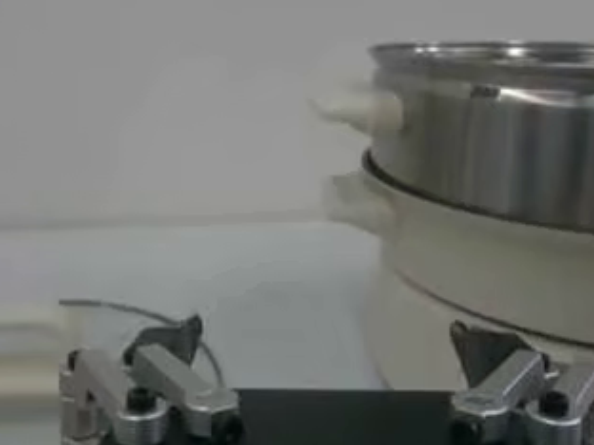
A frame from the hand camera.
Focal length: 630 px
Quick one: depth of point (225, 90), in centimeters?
69.7
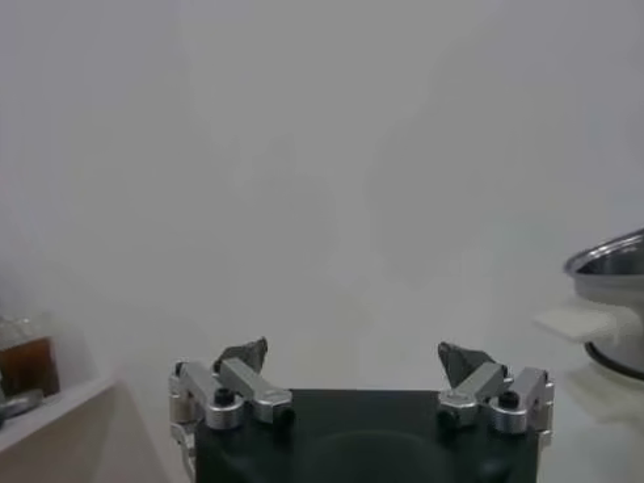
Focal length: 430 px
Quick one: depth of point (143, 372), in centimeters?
70.3
